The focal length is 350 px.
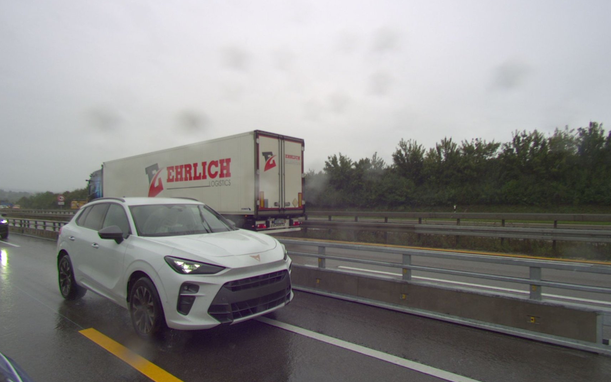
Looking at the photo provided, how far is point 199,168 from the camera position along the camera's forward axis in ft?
47.3

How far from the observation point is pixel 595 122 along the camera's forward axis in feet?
99.4

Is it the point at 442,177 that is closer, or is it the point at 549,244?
the point at 549,244

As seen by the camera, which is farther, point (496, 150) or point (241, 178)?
point (496, 150)

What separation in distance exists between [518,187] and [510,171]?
8.00 ft

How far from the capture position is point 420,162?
39.8m

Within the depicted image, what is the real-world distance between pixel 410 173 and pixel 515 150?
33.6ft

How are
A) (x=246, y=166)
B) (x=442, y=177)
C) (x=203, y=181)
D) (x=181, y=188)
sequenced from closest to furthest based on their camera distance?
(x=246, y=166), (x=203, y=181), (x=181, y=188), (x=442, y=177)

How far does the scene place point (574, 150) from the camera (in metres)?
31.0

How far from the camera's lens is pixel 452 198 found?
36.4 metres

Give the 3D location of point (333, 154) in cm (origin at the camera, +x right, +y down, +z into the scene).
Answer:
(100, -129, 1300)

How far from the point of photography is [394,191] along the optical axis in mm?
40167

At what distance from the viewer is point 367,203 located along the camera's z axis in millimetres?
42566

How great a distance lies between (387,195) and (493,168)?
434 inches

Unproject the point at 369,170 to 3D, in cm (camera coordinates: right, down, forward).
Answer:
(815, -256, 4526)

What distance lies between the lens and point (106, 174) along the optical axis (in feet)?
62.8

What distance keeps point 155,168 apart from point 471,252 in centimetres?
1386

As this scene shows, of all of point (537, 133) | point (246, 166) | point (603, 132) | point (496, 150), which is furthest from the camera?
point (496, 150)

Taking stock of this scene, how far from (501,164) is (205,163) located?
31772mm

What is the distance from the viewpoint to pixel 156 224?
6.43 meters

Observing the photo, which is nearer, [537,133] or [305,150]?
[305,150]

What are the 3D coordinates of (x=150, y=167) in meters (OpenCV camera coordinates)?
(-7.56, -1.09, 17.12)

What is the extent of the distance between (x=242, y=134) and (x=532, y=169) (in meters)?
32.5
